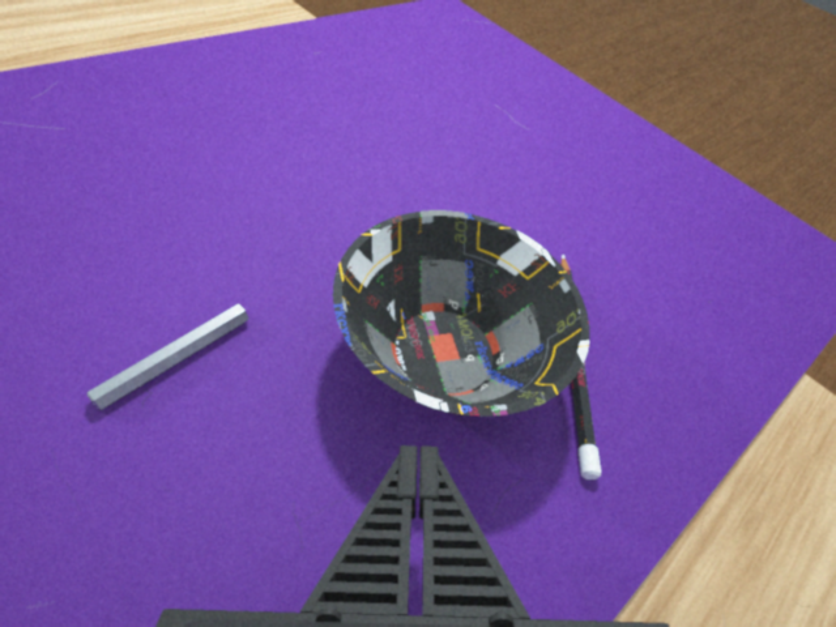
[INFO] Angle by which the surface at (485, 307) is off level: 53 degrees
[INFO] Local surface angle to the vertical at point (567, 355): 30 degrees
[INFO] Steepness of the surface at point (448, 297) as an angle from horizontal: 52 degrees
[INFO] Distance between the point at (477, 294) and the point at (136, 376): 13.7 cm
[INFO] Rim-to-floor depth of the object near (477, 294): 3.5 cm
